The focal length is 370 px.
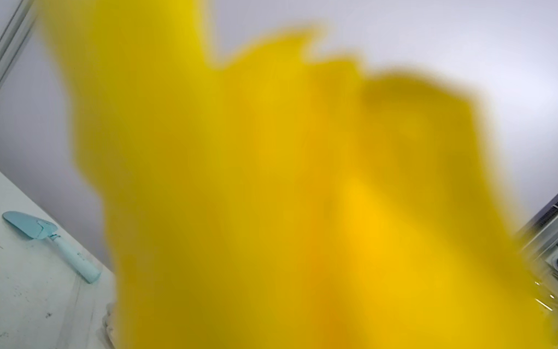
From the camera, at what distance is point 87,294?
2.022ft

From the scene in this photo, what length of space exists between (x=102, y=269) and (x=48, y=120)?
0.323 m

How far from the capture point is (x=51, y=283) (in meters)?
0.569

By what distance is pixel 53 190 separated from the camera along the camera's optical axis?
2.504ft

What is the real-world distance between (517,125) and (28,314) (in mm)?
886

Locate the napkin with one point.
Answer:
(313, 267)

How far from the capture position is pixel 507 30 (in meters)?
0.720

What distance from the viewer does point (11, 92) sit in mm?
731

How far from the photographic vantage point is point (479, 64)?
730 millimetres

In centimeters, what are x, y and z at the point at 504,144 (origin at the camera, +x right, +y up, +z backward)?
(41.3, 5.1, -75.3)

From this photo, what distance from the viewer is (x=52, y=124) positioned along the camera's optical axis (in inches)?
29.22

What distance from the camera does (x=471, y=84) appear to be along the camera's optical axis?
0.736m

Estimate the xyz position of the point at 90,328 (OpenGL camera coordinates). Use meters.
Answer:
(-0.312, -0.238, -0.565)

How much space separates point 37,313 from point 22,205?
0.248 m

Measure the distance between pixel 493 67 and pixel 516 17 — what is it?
82 millimetres
